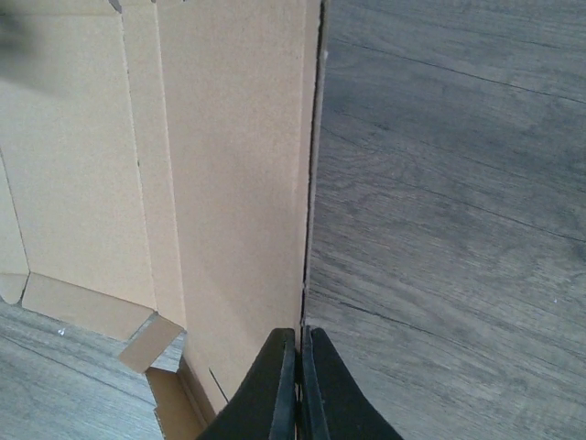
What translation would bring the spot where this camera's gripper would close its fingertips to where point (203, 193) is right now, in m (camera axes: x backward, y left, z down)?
(-0.085, 0.046, -0.048)

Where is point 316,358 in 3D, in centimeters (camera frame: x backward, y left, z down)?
(-7.5, -0.5, 2.9)

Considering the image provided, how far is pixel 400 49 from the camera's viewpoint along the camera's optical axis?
33.3 centimetres

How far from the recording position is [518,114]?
0.314 metres

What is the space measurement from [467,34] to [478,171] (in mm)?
137

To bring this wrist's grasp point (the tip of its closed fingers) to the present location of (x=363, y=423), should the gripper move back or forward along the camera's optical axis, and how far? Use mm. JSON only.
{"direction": "back", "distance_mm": 42}

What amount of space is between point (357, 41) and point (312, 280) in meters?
0.228

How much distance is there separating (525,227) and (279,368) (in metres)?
0.296

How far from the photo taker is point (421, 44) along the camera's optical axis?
0.334 metres

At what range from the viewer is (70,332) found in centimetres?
28.9

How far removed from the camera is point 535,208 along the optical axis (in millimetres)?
294

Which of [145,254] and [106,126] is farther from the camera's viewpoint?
[145,254]

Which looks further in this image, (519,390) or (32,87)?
(519,390)

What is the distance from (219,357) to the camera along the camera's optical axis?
195mm

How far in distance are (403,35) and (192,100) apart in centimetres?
25.4

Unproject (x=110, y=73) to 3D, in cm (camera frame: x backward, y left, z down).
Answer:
(-20.8, 10.6, -8.6)

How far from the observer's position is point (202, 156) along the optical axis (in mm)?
174

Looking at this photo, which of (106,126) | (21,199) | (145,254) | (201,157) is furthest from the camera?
(21,199)

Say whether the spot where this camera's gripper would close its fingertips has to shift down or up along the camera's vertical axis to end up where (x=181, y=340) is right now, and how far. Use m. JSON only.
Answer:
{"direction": "down", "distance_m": 0.051}

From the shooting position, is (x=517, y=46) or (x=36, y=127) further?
(x=517, y=46)

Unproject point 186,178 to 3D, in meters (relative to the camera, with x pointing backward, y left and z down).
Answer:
(-0.195, 0.057, -0.023)

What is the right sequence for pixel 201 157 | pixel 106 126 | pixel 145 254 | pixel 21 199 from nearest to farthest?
pixel 201 157
pixel 106 126
pixel 145 254
pixel 21 199

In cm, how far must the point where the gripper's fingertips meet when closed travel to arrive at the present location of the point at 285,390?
3.0

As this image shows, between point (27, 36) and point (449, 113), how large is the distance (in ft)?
1.047

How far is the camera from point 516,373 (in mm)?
268

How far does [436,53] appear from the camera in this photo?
331mm

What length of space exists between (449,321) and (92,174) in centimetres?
28.1
